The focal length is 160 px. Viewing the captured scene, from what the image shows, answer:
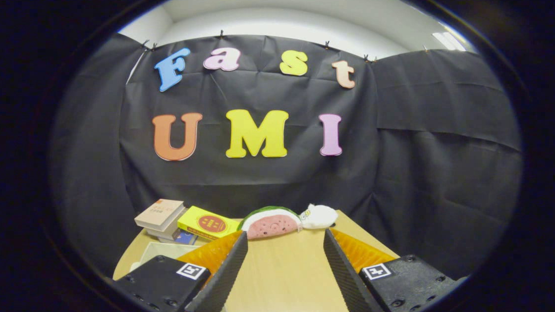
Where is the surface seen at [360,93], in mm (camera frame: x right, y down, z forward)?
(619, -564, 1007)

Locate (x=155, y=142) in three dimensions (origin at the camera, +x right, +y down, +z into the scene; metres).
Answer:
(-0.779, -0.114, 0.794)

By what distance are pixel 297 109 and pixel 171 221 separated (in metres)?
0.974

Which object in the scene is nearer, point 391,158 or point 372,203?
point 391,158

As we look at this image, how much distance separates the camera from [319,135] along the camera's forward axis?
0.974 m

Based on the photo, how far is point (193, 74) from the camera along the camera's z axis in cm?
82.1

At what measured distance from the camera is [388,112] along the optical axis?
3.012ft

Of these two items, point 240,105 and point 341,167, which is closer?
point 240,105

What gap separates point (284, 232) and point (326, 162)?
1.876 ft

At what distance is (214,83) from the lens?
0.853 meters

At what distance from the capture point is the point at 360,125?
1.020m

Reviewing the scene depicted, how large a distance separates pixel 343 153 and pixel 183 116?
3.543 ft

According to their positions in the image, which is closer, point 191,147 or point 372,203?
point 191,147

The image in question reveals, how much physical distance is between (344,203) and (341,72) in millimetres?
1129

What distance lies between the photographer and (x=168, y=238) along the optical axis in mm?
461

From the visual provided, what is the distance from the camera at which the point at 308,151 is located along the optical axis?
967mm

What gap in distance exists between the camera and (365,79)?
1.013 meters
